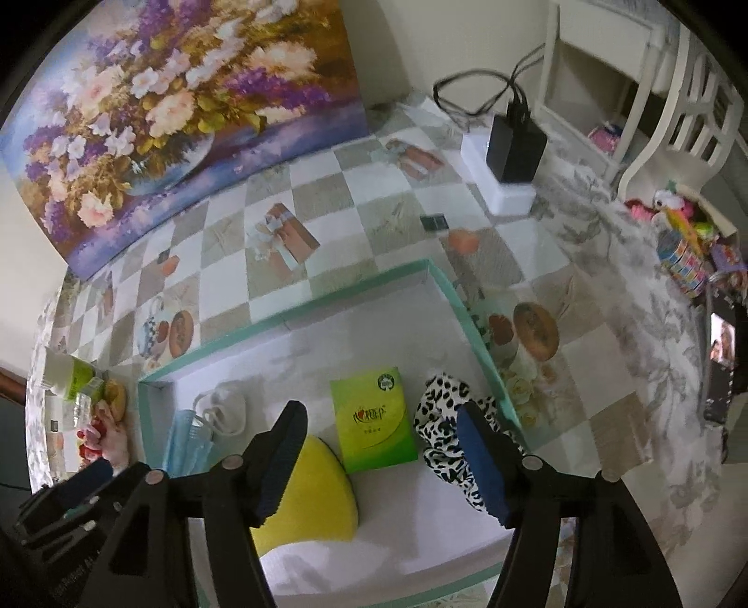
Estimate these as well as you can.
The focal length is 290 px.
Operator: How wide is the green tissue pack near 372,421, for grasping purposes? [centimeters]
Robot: 4.6 cm
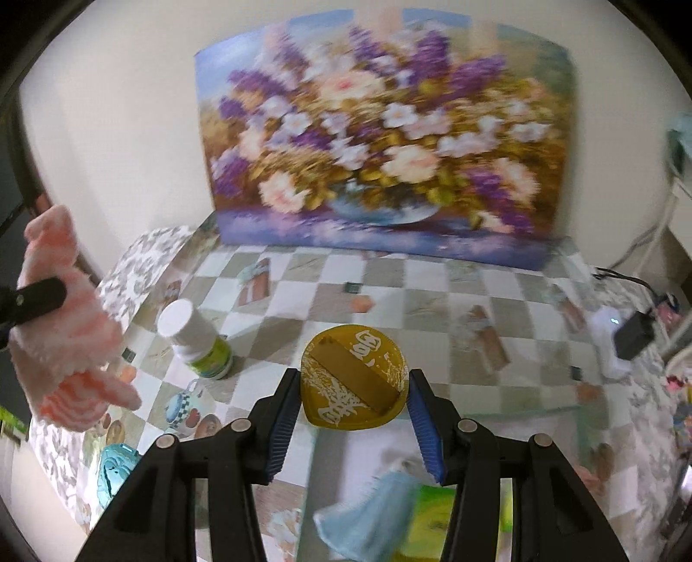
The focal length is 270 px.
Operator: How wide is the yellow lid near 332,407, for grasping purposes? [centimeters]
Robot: 4.8 cm
